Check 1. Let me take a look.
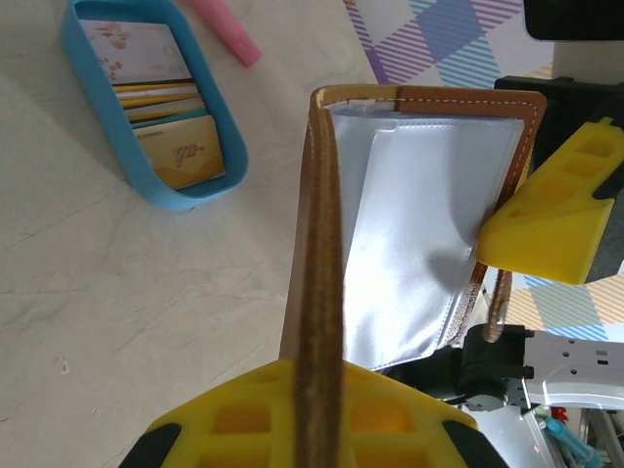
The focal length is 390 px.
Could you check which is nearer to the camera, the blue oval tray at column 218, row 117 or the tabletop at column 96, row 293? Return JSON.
{"value": "tabletop"}

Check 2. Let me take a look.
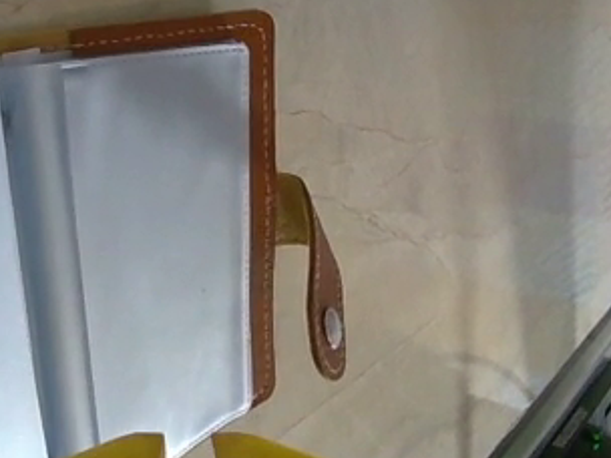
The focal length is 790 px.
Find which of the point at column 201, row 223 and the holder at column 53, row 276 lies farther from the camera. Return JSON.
{"value": "point at column 201, row 223"}

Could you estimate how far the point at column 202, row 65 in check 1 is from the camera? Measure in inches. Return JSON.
{"value_in": 13.8}

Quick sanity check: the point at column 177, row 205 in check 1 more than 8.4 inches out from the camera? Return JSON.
{"value": true}

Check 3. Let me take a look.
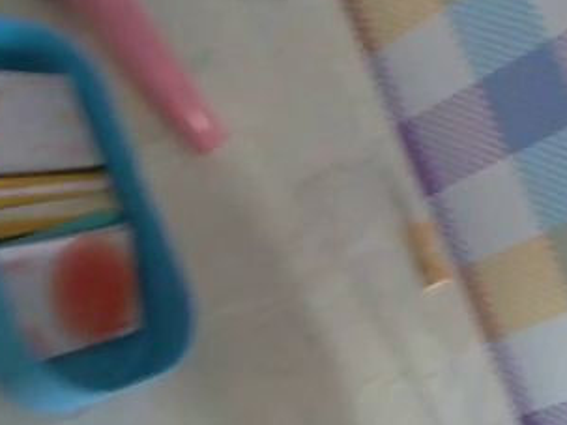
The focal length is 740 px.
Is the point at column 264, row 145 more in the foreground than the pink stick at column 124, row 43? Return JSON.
{"value": false}

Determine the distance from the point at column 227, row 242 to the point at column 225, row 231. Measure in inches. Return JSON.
{"value_in": 0.3}

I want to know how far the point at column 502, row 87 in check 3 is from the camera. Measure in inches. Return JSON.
{"value_in": 30.0}

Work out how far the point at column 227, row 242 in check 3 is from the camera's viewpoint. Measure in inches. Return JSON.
{"value_in": 19.6}

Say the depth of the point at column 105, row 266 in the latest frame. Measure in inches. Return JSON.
{"value_in": 15.2}

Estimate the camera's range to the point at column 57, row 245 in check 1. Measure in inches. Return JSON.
{"value_in": 10.5}

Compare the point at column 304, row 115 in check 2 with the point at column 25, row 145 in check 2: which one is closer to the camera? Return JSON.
{"value": "point at column 25, row 145 in check 2"}

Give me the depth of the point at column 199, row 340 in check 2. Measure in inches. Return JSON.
{"value_in": 7.3}

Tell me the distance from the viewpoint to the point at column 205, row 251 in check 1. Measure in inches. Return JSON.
{"value_in": 13.7}

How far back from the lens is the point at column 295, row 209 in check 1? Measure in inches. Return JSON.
{"value_in": 17.5}

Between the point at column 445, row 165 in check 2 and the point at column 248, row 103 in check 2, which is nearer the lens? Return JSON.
{"value": "point at column 248, row 103 in check 2"}

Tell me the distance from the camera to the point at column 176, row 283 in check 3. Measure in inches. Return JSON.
{"value_in": 15.6}

